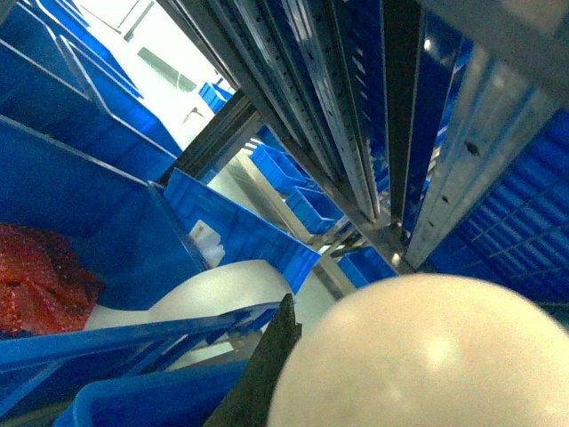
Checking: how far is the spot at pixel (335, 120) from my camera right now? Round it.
The camera is 44 centimetres from the spot at pixel (335, 120).

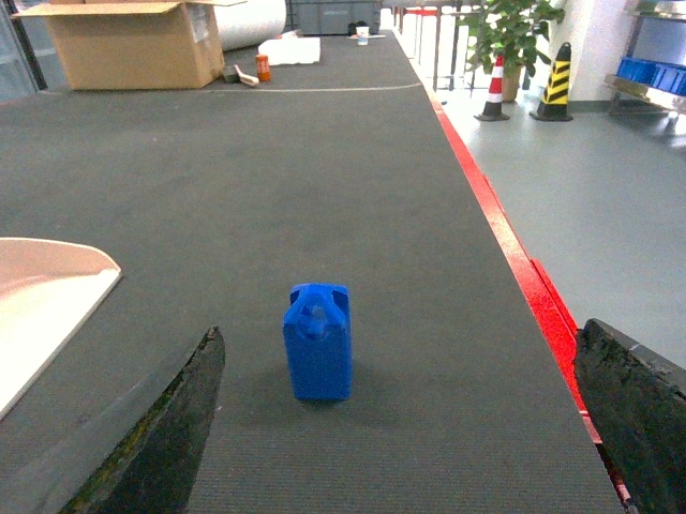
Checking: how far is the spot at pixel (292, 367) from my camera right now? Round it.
The camera is 32 centimetres from the spot at pixel (292, 367).

